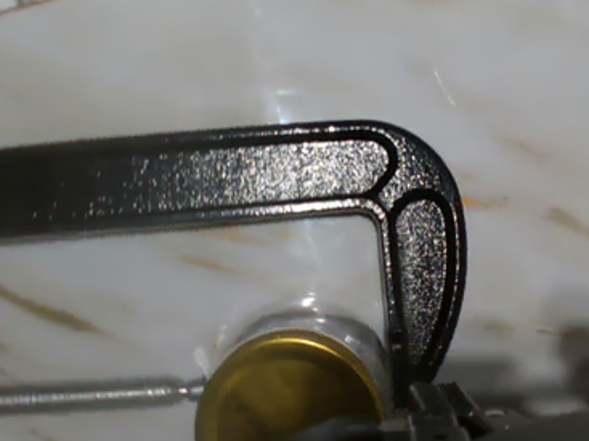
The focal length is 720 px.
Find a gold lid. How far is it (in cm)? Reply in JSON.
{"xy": [292, 382], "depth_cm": 27.1}
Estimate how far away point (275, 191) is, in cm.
35.3
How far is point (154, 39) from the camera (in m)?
0.366
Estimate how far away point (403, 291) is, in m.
0.348
